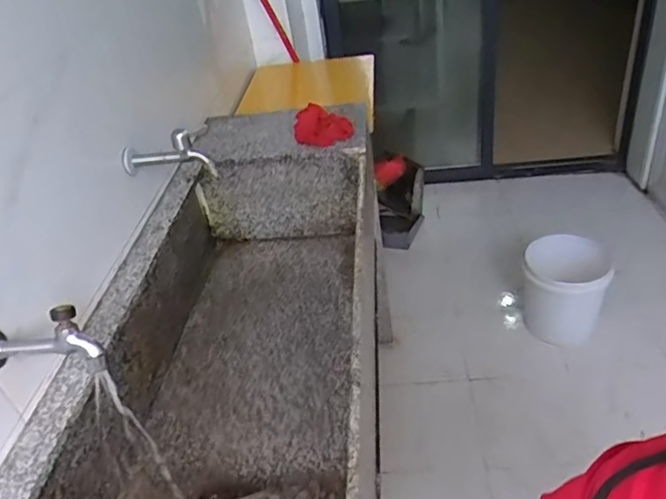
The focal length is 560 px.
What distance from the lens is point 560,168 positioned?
7.864 feet

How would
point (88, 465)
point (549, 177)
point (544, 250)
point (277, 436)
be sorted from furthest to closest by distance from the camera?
point (549, 177), point (544, 250), point (277, 436), point (88, 465)

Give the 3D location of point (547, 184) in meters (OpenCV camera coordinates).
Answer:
(0.936, -0.286, 2.377)

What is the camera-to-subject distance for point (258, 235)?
132.3 centimetres

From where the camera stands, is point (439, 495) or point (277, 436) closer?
point (277, 436)

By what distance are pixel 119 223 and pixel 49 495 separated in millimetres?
437

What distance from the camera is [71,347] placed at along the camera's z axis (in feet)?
2.031

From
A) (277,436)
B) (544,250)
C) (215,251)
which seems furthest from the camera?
(544,250)

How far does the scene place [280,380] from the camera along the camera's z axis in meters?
0.967

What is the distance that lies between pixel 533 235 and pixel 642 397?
31.18 inches

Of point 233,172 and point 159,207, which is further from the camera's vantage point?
point 233,172

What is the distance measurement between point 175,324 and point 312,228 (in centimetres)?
38.1

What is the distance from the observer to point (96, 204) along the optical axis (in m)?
0.941

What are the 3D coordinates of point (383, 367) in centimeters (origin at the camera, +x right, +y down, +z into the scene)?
(15.7, 36.5, 171.6)

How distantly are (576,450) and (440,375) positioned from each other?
43.9 cm

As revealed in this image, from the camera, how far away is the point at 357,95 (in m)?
1.958

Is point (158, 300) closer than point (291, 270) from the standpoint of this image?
Yes

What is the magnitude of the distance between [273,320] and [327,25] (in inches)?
63.64

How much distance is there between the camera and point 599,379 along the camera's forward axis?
66.18 inches

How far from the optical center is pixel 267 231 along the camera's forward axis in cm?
131.2

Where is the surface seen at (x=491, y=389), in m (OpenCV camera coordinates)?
(0.466, 0.412, 1.613)

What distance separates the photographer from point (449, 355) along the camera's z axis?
1.753m

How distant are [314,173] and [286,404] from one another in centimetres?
50.5
